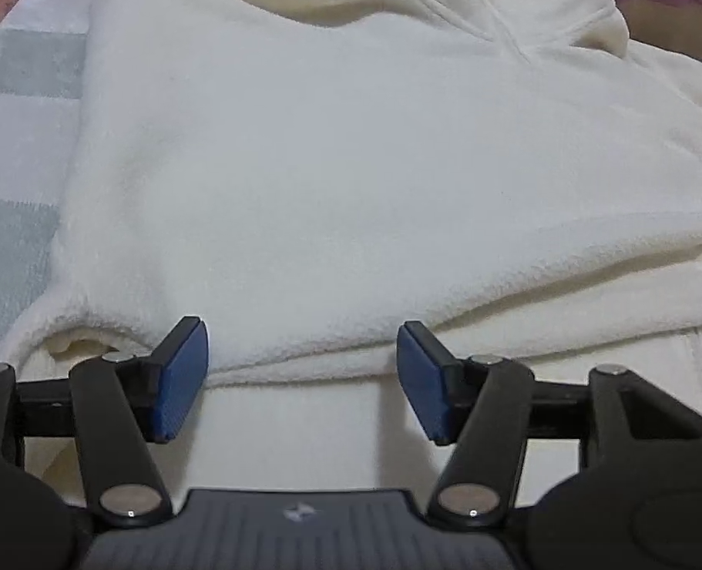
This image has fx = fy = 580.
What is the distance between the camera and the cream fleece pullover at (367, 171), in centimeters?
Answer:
22.5 centimeters
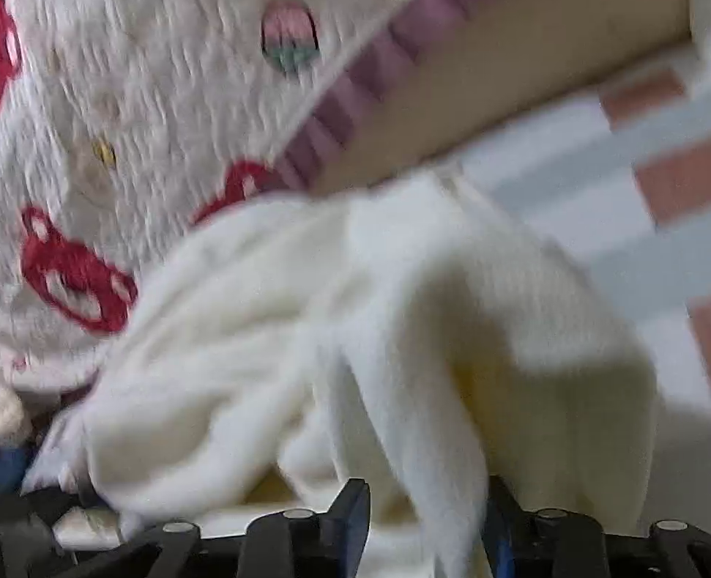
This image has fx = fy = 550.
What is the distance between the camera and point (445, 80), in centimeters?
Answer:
48.4 centimeters
